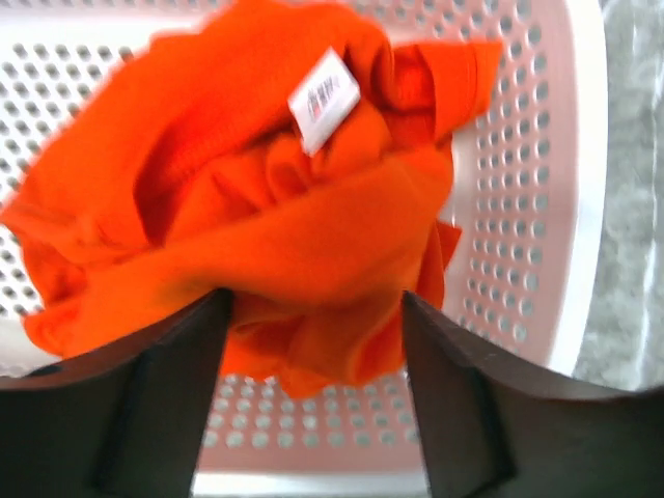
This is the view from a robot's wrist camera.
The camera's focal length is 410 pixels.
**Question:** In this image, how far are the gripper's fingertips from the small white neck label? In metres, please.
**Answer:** around 0.072 m

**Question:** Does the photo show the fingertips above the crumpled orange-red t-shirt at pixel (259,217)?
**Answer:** no

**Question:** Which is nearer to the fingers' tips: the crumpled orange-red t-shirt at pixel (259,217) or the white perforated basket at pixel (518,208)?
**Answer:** the crumpled orange-red t-shirt

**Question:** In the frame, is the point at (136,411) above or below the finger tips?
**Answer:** below

